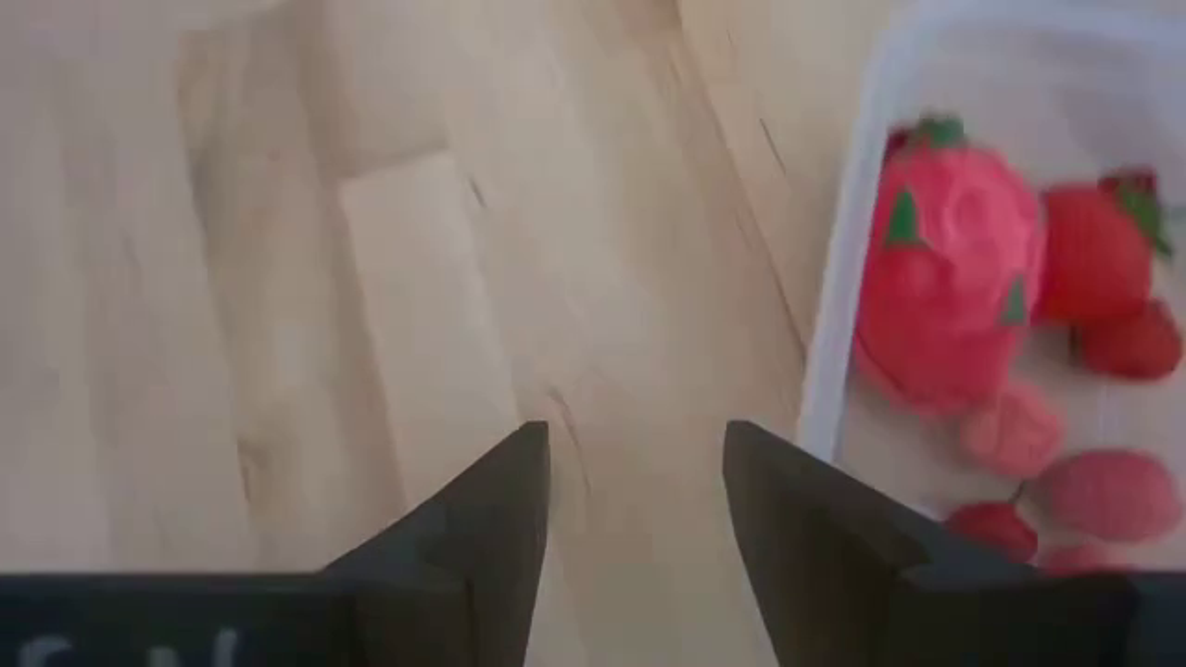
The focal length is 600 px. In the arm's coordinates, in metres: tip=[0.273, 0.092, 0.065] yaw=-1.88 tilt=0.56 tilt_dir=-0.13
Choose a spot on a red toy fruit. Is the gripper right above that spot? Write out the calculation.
Red toy fruit: at (1109, 490)
Spot straight below the gripper: (650, 446)
Offset right in the picture: about 0.116 m
Offset up in the picture: about -0.012 m
Picture right, in the arm's axes = (cos(yaw), sin(yaw)) = (cos(-1.88), sin(-1.88)) = (-0.304, -0.953)
Picture up, in the arm's axes = (-sin(yaw), cos(yaw)) = (0.953, -0.304)
Move = offset right * picture right + offset up * picture up = 0.116 * (-0.304, -0.953) + (-0.012) * (0.953, -0.304) = (-0.047, -0.107) m
Goal = tip + move = (0.273, 0.092) + (-0.047, -0.107) = (0.226, -0.015) m
Length of the move = sqrt((-0.047)^2 + (-0.107)^2) = 0.117 m
Lined up (within 0.02 m)? 0.117 >= 0.02, so no
